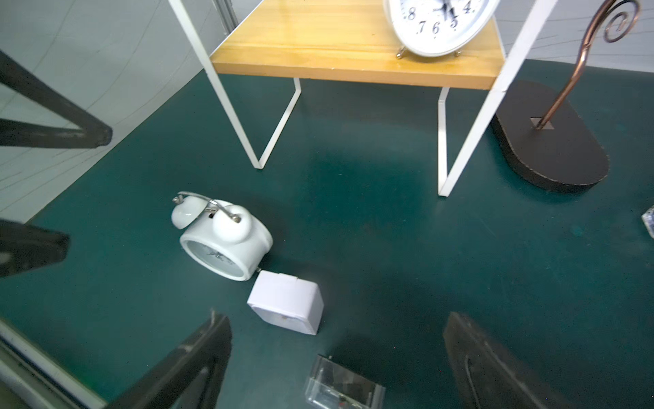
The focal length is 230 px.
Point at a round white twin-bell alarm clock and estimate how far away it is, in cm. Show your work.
Location: (226, 239)
Endpoints: (176, 205), (260, 260)
Size in the image = sqrt((260 - 176)^2 + (260 - 205)^2) = 100 px
Real size: about 10.0 cm
Distance from the camera = focal length * real size / size in the image = 230 * 10.0 / 100 = 23.0 cm
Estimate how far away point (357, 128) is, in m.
0.427
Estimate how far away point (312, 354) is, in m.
0.239
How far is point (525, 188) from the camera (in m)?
0.327
